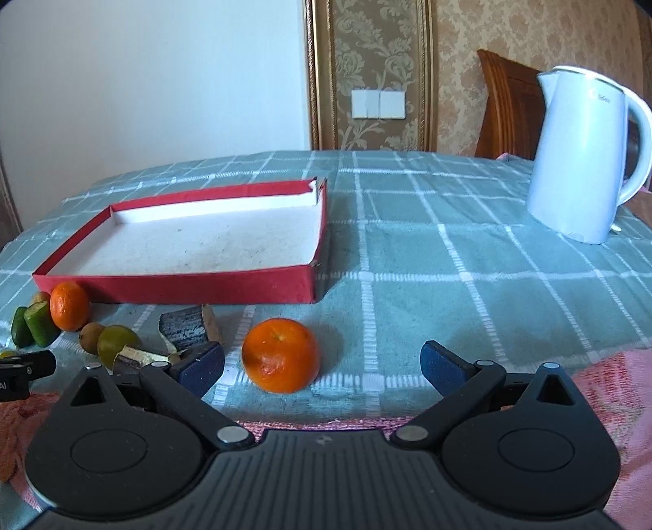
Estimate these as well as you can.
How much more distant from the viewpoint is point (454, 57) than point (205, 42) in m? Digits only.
0.124
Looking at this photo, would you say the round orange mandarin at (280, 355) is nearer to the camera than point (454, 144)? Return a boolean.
true
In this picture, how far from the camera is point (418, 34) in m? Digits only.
0.703
